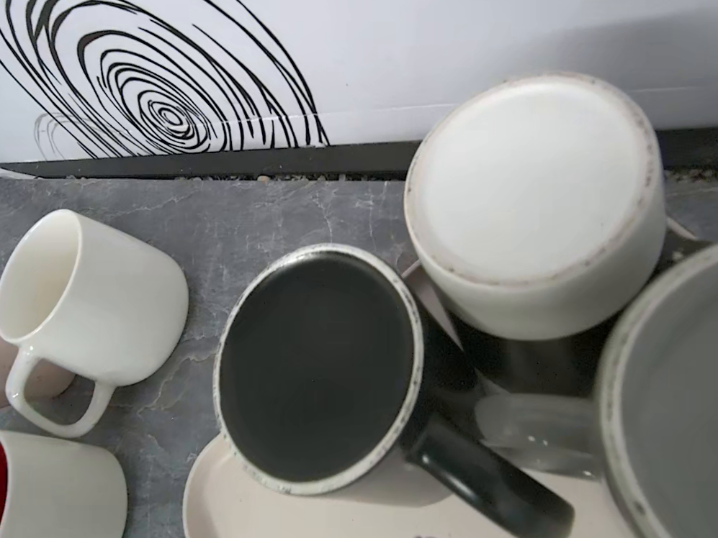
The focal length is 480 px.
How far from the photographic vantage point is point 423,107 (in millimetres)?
304

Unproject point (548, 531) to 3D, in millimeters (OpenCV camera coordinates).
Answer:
(53, 70, 140)

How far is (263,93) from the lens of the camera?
34.1 centimetres

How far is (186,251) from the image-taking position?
0.355 m

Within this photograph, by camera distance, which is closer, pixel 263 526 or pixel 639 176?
pixel 639 176

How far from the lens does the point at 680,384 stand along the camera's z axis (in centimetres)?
10.2

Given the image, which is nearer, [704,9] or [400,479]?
[400,479]

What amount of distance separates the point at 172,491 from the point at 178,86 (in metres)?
0.274

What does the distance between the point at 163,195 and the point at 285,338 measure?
27.6 centimetres

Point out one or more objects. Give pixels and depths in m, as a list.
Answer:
- dark mug (313,368): 0.157 m

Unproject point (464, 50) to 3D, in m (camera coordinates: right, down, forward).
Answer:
(0.052, -0.105, 0.261)

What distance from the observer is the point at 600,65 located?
245mm

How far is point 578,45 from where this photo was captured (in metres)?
0.240

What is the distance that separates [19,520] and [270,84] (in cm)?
28.3

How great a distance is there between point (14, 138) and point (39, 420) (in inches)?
16.26

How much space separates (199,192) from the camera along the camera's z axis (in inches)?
14.70

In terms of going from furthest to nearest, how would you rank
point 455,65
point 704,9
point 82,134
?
point 82,134 > point 455,65 > point 704,9

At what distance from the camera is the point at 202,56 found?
32.7 cm
